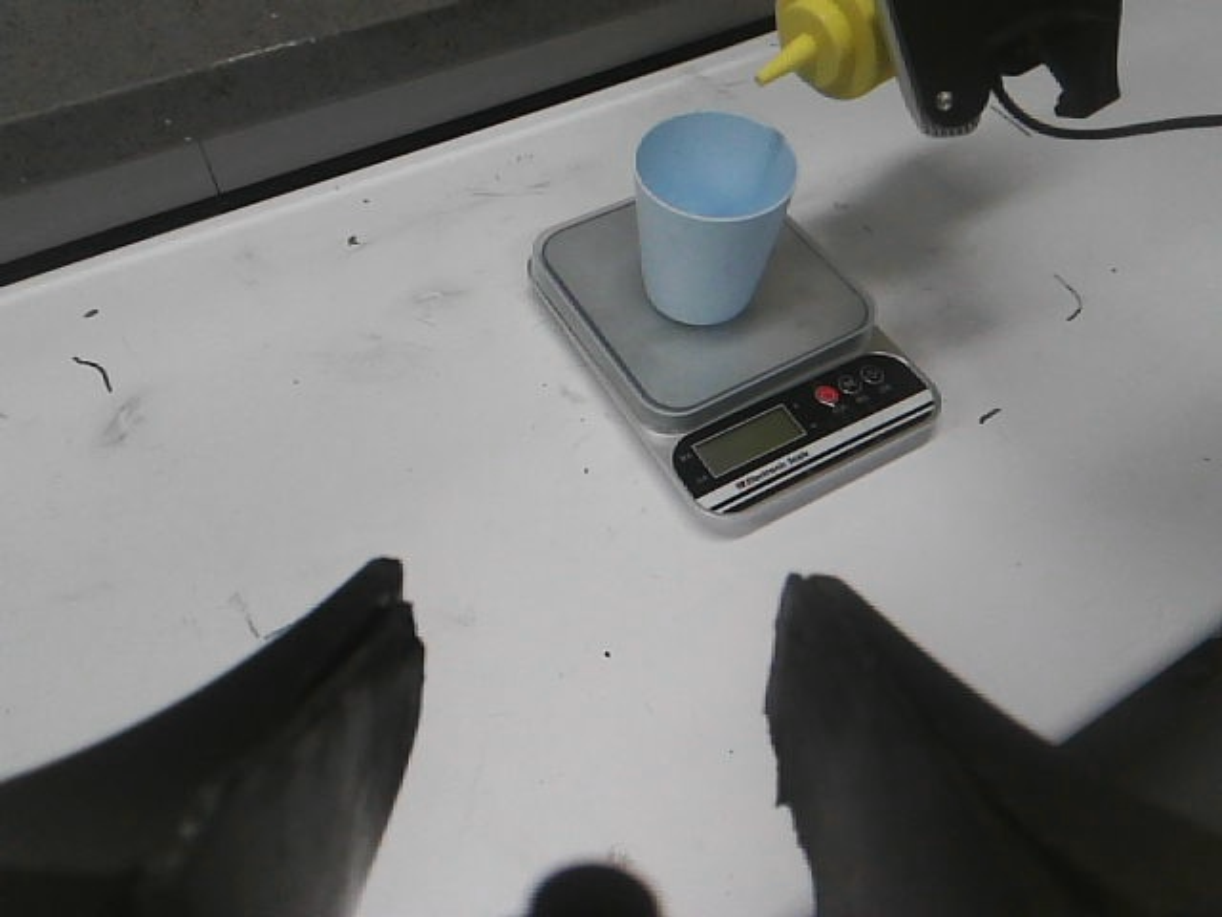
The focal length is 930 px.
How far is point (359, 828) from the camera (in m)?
0.10
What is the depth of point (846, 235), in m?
0.58
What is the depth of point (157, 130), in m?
0.52
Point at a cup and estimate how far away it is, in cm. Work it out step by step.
Location: (715, 170)
Edge pixels: (716, 111), (716, 323)
Size in the image = 323 - 111 = 212 px
Physical size ≈ 10.1 cm
Distance from the camera = focal length * physical size / size in the image = 930 * 10.1 / 212 = 44.3 cm
